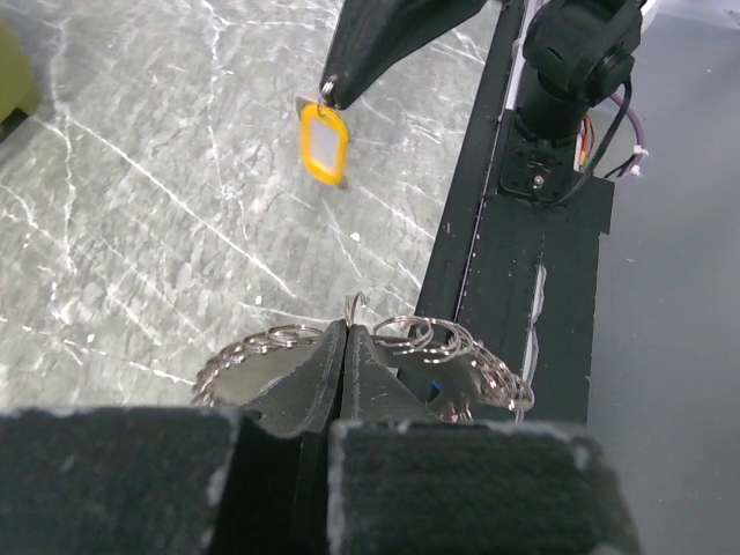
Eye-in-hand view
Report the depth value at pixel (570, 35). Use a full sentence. Seen from the camera, pixel (570, 35) lies at a depth of 36.1 centimetres.
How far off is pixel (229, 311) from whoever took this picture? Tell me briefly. The camera depth at pixel (229, 311) is 39.2 centimetres.
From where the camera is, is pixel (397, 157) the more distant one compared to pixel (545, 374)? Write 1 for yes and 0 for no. 1
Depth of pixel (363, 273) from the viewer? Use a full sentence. In this image, the depth of pixel (363, 273) is roughly 41.2 centimetres.
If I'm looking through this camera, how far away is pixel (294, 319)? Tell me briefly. Pixel (294, 319) appears at a camera distance of 39.1 centimetres.
